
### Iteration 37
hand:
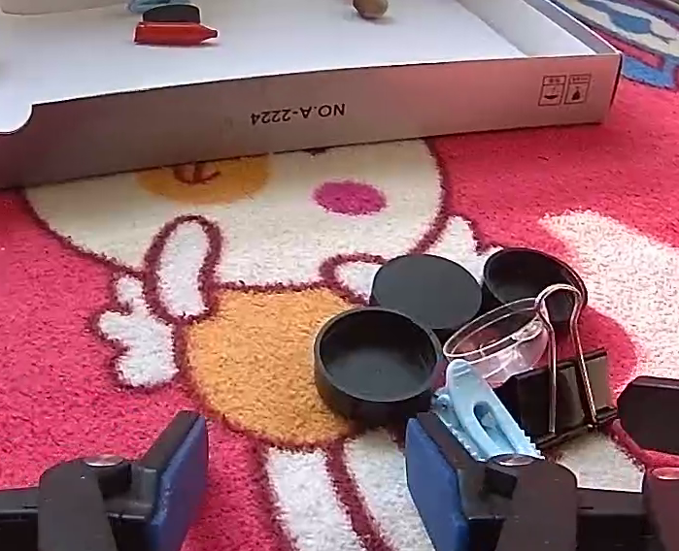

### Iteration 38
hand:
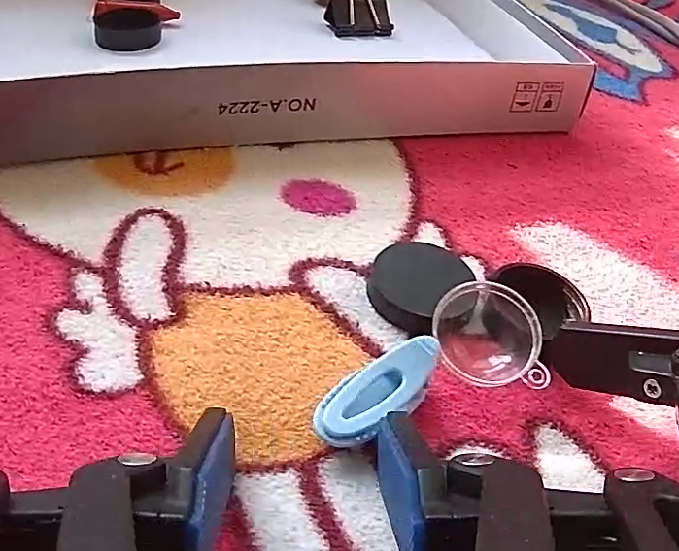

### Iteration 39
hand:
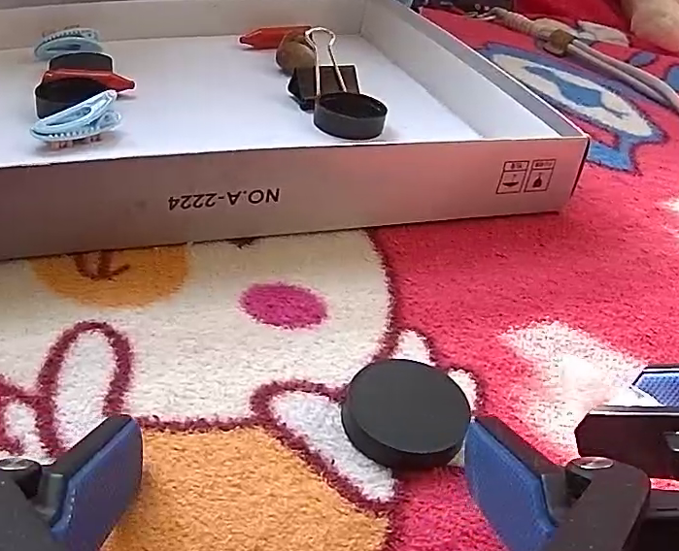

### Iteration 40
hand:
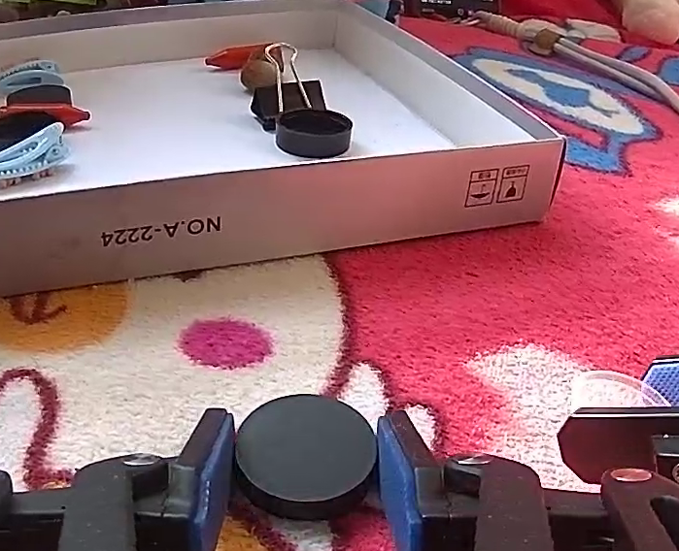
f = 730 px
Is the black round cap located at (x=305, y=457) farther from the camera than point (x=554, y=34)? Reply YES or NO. NO
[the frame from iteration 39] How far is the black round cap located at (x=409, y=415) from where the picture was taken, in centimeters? 18.1 cm
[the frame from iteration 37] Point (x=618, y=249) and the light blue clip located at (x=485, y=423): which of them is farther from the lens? point (x=618, y=249)
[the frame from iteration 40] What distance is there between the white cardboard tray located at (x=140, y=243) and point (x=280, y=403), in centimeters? 8.1 cm
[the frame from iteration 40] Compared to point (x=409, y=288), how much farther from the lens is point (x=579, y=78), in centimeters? 19.1 cm
